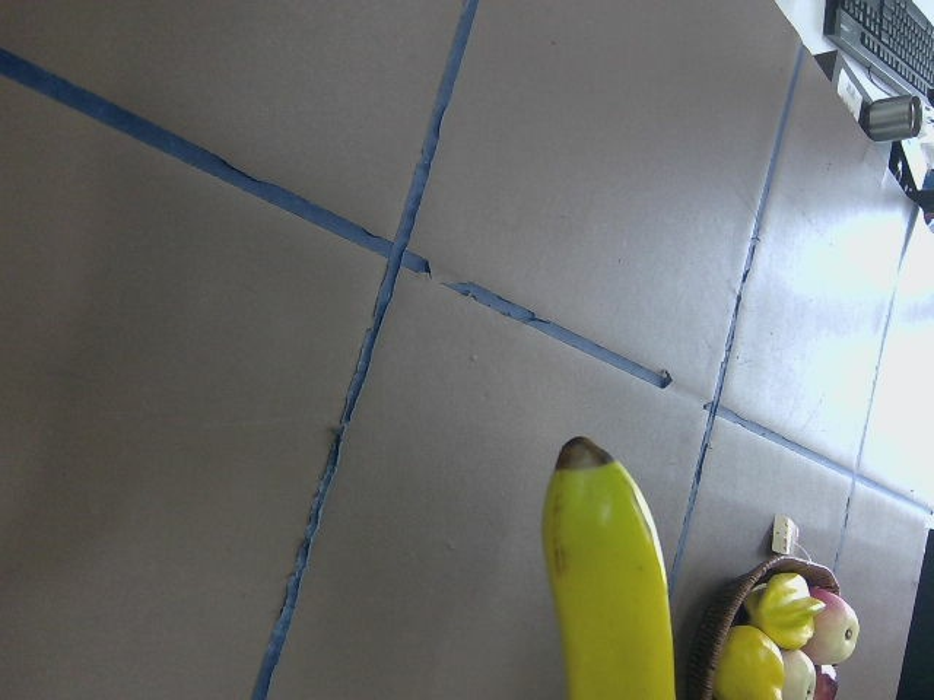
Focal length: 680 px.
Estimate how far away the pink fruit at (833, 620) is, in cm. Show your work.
Real span ~ 7.0 cm
Opposite edges: (827, 663), (837, 596)
Span in the image = sqrt((837 - 827)**2 + (663 - 596)**2) = 68 px
Distance from the camera = focal length * real span / span in the image = 680 * 7.0 / 68 = 70.0 cm
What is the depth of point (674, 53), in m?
0.560
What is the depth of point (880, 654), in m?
1.056
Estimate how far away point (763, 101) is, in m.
0.664
